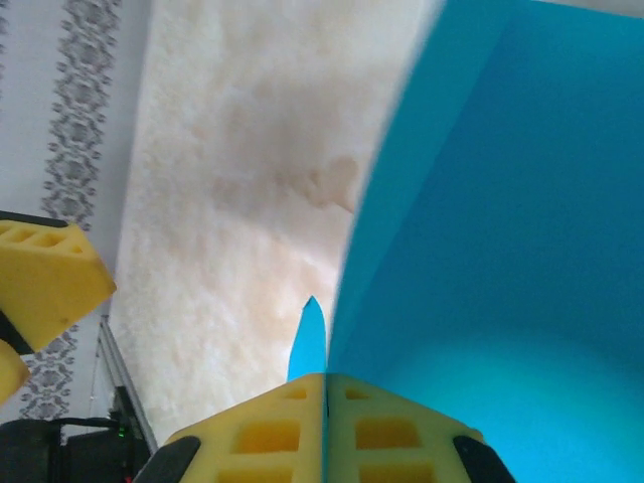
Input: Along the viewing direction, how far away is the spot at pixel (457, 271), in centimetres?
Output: 12.6 cm
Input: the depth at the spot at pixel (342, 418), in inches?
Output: 2.8 in
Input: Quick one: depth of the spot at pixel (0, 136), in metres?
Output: 0.564 m
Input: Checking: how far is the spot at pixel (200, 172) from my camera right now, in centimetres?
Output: 35.4 cm
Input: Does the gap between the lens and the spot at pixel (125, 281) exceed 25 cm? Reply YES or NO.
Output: YES
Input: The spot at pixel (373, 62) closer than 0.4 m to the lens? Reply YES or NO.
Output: YES
